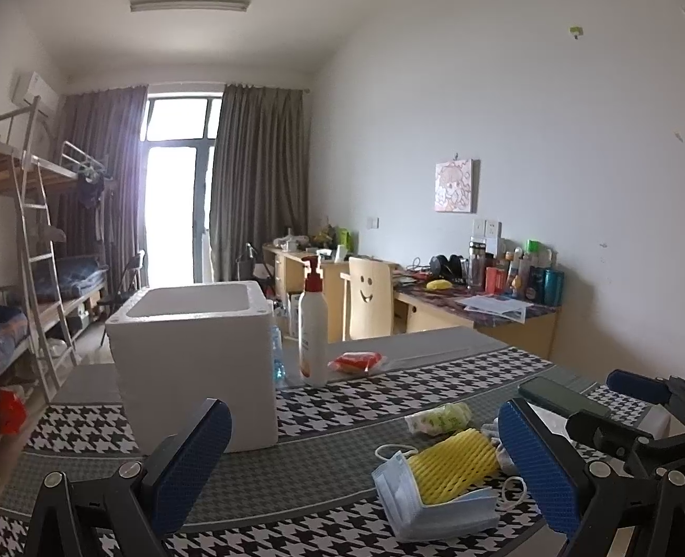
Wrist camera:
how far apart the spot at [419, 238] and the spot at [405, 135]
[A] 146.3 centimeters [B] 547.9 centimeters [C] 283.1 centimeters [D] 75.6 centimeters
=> D
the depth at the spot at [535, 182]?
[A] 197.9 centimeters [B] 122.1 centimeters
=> B
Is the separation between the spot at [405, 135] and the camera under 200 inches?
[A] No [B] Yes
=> B
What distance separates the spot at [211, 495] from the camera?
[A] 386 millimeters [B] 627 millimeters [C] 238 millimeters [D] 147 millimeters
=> C
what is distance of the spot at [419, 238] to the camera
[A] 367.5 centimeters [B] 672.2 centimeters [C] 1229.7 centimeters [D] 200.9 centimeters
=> D
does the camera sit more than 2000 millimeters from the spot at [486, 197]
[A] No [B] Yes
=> A
